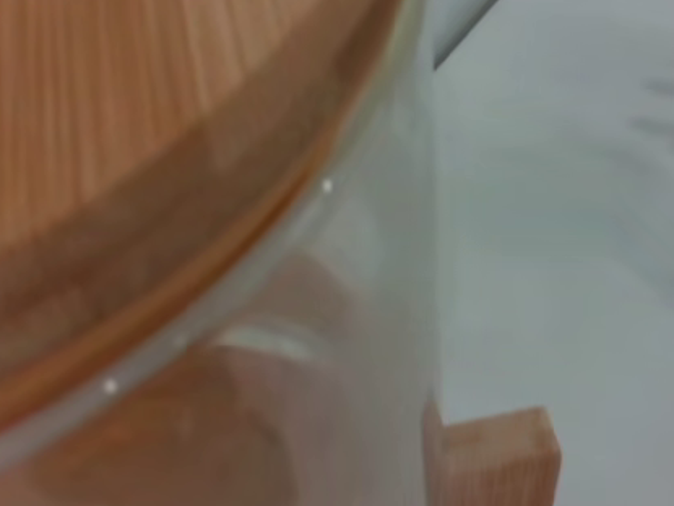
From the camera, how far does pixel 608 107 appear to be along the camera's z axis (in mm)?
486

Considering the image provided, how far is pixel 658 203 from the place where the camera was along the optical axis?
1.461 ft

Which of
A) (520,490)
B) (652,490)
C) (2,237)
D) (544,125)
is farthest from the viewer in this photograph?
(544,125)

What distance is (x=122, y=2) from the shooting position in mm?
80

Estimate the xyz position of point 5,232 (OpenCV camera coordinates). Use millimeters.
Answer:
(-22, -1, 67)

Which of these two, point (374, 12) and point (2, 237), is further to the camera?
point (374, 12)

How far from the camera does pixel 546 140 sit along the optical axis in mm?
477

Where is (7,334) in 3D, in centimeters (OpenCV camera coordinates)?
(-2.3, 0.6, 7.0)

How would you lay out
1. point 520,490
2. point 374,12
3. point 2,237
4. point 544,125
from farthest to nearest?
point 544,125 > point 520,490 > point 374,12 > point 2,237

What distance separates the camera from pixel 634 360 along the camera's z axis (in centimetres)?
39.7

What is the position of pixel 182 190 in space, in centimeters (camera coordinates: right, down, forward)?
(-1.1, -0.5, 7.4)

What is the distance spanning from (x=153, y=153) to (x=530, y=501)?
207 mm

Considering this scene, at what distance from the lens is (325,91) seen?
0.084 metres

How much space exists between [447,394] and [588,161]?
143 millimetres

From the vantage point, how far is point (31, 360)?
73 millimetres

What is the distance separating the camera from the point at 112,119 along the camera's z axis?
72 mm

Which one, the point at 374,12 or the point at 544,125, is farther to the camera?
the point at 544,125

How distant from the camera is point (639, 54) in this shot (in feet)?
1.666

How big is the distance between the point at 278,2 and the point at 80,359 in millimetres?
32

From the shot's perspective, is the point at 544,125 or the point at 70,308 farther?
the point at 544,125

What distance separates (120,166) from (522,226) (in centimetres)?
38.9
